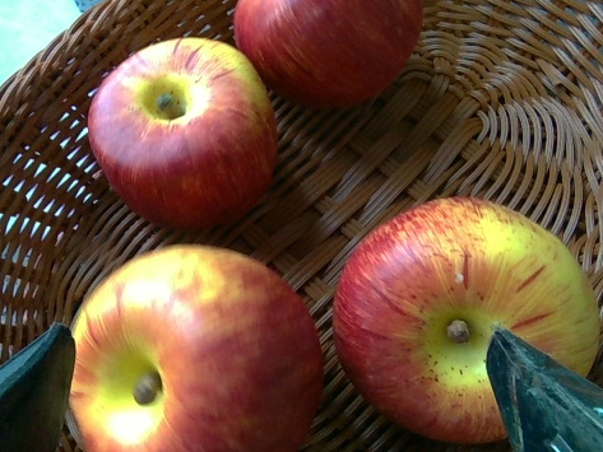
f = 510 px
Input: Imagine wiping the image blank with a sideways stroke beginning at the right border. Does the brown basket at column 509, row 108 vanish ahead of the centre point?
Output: yes
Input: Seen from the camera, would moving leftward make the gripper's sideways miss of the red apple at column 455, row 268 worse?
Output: yes
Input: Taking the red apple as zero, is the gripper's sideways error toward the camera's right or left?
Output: left
